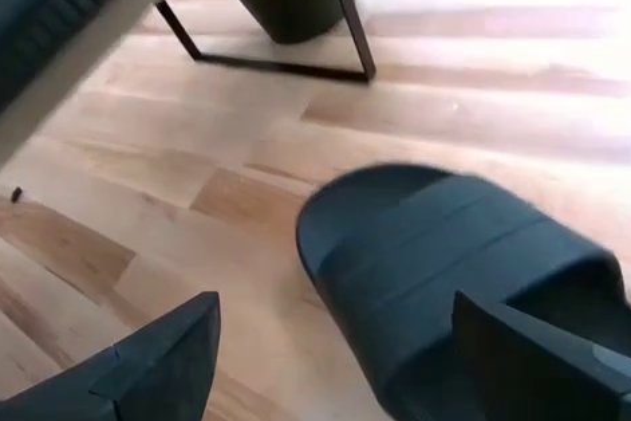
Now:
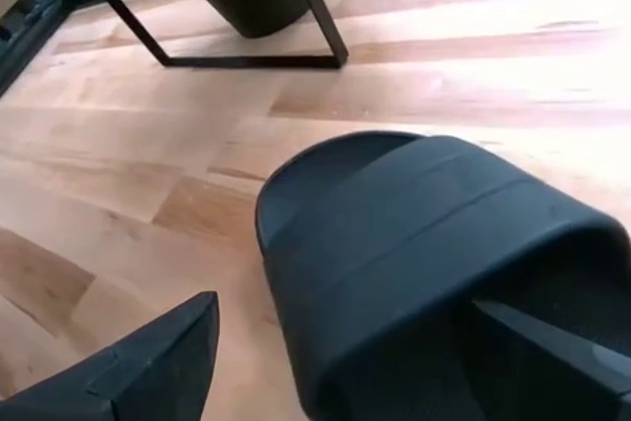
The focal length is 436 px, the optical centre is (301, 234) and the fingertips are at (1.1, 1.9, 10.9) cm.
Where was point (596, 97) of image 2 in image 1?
[590, 135]
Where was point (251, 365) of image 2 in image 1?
[287, 337]
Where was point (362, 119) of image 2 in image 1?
[388, 133]
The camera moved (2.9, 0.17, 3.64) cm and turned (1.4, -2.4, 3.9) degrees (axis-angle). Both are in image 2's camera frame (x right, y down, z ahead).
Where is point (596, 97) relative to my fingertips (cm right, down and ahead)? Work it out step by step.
Match in image 1: (590, 135)
Lens distortion: small
Without the rotation = (590, 135) rotated by (-1.4, 2.4, -3.9) degrees = (608, 123)
Shift in y = 123 - 97 = 26 px
Pixels from centre = 123 - 234 = -111 px
Depth = (focal length * move down - pixels from centre * move ahead) / shift = (436 * 0.17 - (-111) * 3.64) / 26 = (74.12 - (-404.04)) / 26 = 478.16 / 26 = 18.4 cm
Right of the camera ≈ 12.6 cm
Down from the camera ≈ -5.9 cm
From the fingertips = (right, down, depth) - fingertips = (12.6, -5.9, 18.4) - (1.1, 1.9, 10.9) = (11.5, -7.8, 7.5) cm
Between the fingers? no
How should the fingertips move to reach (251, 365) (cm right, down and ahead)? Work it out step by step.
Match in image 1: (287, 337)
Lens distortion: small
Without the rotation = (287, 337) rotated by (-1.4, 2.4, -3.9) degrees = (313, 348)
Shift in x = 313 - 251 = 62 px
Pixels from centre = 313 - 301 = 12 px
Depth = (focal length * move right - pixels from centre * move ahead) / shift = (436 * 2.9 - 12 * 3.64) / 62 = (1264.4 - 43.68) / 62 = 1220.72 / 62 = 19.7 cm
Right of the camera = (x - centre x) * depth / focal length = (251 - 301) * 19.7 / 436 = -2.3 cm
Down from the camera = (y - centre y) * depth / focal length = (365 - 234) * 19.7 / 436 = 5.9 cm
From the fingertips = (right, down, depth) - fingertips = (-2.3, 5.9, 19.7) - (1.1, 1.9, 10.9) = (-3.4, 4.0, 8.8) cm
Between the fingers? no
